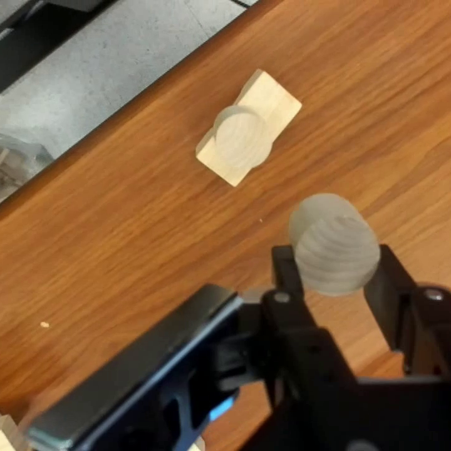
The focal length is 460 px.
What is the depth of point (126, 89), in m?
0.966
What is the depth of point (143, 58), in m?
0.947
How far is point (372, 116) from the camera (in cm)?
28.8
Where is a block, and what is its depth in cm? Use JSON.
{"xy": [232, 151], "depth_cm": 22.9}
